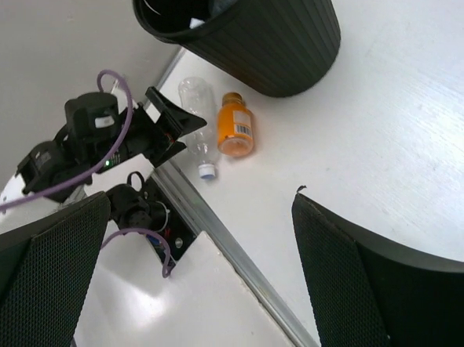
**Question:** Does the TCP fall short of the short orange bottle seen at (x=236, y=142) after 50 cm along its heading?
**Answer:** No

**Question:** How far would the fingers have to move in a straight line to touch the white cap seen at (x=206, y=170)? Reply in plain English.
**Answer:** Distance is 43.1 cm.

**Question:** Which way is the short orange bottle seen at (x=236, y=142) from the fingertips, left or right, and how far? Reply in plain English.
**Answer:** Roughly 4.6 cm to the right.

